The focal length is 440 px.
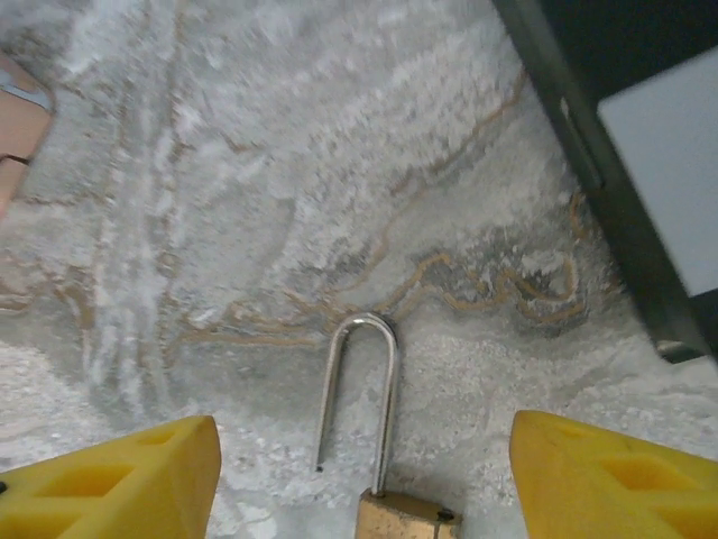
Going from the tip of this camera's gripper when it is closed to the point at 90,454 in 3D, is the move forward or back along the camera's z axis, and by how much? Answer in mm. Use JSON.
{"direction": "back", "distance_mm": 20}

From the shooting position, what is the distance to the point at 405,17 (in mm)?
147

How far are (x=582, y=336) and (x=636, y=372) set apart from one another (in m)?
0.016

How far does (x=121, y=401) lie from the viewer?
0.177m

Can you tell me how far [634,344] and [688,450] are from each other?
0.029 meters

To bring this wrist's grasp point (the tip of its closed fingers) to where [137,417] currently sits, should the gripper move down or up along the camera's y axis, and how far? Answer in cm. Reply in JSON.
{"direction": "down", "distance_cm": 2.3}

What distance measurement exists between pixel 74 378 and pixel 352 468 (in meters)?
0.131

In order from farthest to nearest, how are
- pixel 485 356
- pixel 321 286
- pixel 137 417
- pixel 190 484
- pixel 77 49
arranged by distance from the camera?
pixel 77 49 > pixel 137 417 > pixel 321 286 > pixel 485 356 > pixel 190 484

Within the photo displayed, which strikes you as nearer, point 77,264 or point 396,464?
point 396,464

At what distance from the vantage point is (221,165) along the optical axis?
0.553ft

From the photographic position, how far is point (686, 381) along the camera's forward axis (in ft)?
0.369

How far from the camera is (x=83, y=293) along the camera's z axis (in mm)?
189

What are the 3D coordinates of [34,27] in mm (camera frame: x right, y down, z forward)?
(-160, -119, 214)

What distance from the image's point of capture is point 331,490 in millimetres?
144

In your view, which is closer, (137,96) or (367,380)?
(367,380)

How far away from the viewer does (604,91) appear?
0.286ft

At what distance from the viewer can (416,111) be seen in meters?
0.143

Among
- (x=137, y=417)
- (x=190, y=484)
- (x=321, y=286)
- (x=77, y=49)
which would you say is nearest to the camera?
(x=190, y=484)

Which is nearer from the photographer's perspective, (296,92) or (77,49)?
(296,92)

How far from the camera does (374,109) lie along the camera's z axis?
0.486ft

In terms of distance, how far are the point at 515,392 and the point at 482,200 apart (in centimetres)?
5.8

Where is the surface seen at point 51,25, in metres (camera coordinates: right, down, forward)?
(-0.149, -0.118, 0.209)

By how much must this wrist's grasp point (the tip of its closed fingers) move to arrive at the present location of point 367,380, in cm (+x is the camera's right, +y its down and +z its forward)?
(0.1, 0.0, 4.9)

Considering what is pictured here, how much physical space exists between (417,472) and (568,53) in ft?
0.390

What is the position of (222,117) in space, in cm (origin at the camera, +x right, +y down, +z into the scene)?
(-5.4, -5.9, 17.0)

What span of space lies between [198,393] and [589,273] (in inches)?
5.52

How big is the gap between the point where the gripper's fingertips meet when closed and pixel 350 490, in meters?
0.060
